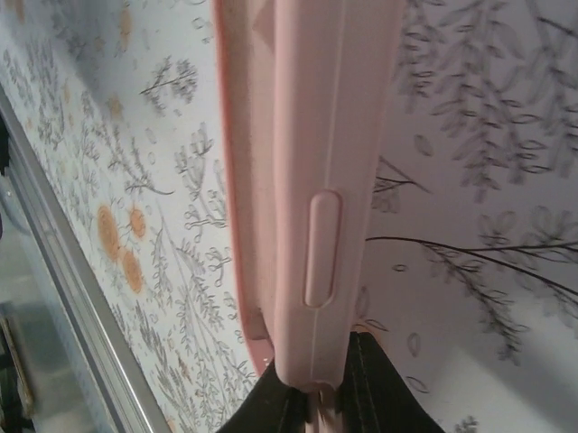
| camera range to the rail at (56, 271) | 16.1 inches. |
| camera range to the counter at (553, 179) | 2.9 inches. |
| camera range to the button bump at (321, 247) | 1.9 inches. |
